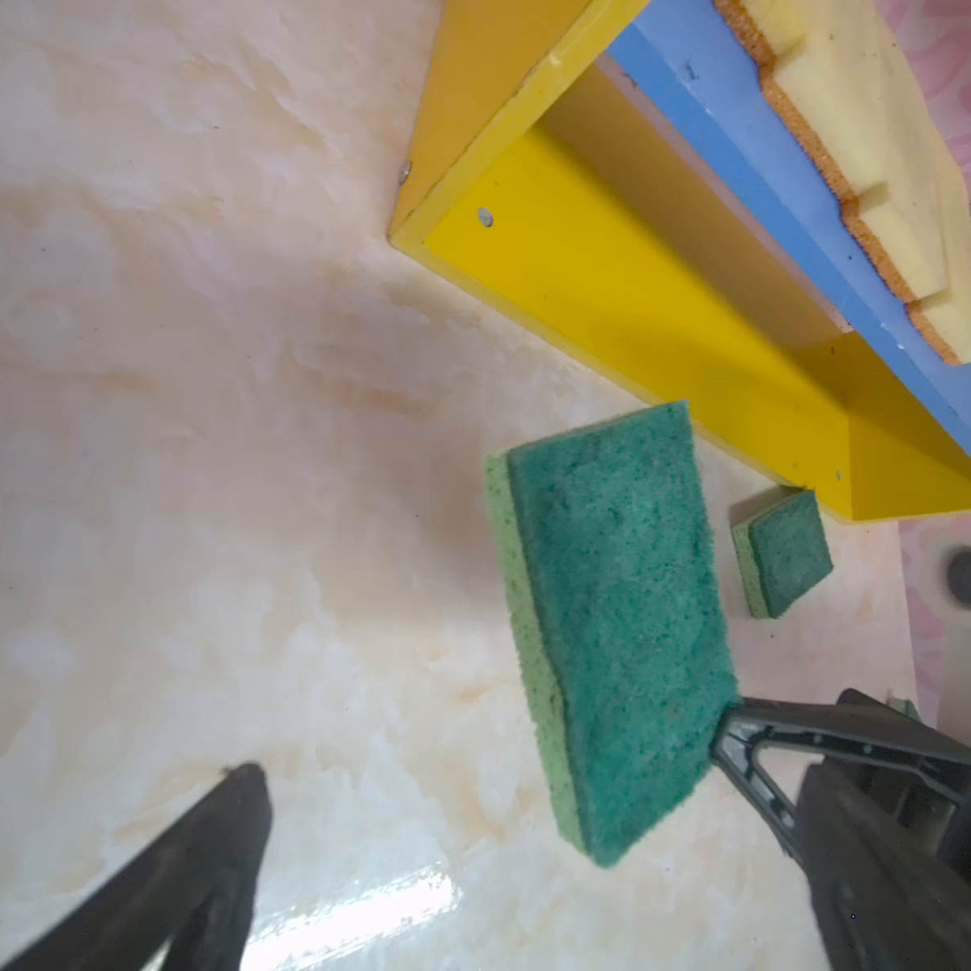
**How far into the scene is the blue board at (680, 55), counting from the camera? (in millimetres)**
The depth is 176 mm.

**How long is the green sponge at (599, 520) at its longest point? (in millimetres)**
I make the green sponge at (599, 520) about 112 mm.

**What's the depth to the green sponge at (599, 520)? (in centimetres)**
That's 15.4 cm.

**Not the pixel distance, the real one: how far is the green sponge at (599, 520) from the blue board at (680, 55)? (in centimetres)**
Roughly 14.4 cm.

